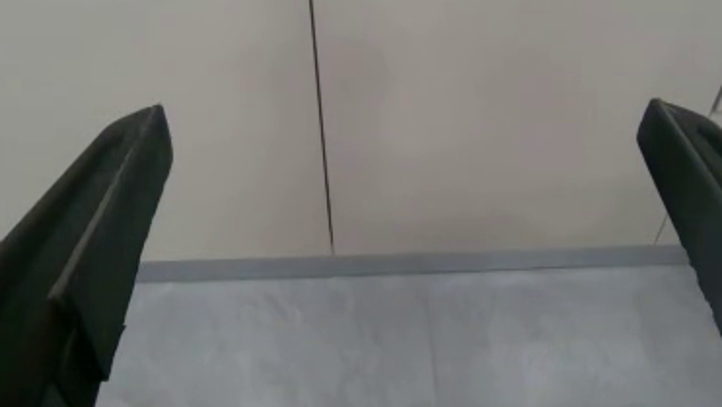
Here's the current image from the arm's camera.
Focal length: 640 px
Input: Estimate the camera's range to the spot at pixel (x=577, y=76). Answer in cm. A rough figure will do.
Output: Approx. 62 centimetres
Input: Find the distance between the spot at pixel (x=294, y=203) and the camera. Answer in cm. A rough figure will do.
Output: Approx. 75 centimetres
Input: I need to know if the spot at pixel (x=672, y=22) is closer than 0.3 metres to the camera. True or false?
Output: False
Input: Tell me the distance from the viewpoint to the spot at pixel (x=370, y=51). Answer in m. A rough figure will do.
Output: Approx. 0.60 metres
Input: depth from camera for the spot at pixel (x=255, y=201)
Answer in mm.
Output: Approx. 745 millimetres
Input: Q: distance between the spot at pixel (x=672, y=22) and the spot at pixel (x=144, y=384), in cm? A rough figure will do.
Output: Approx. 75 centimetres
